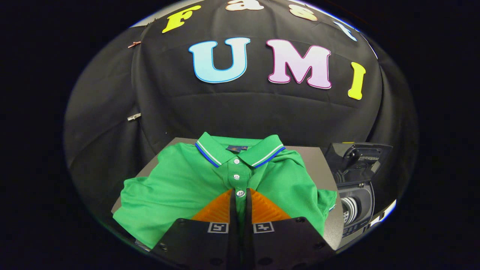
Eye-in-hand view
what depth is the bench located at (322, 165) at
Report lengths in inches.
That's 8.3 in.

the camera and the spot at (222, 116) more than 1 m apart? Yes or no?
no

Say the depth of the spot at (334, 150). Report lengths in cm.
26.9 cm from the camera.

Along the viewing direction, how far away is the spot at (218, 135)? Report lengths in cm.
About 79.5 cm from the camera.

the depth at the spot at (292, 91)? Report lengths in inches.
Depth: 22.8 in.

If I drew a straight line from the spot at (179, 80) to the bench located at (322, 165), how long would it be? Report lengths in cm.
Estimated: 82.3 cm.

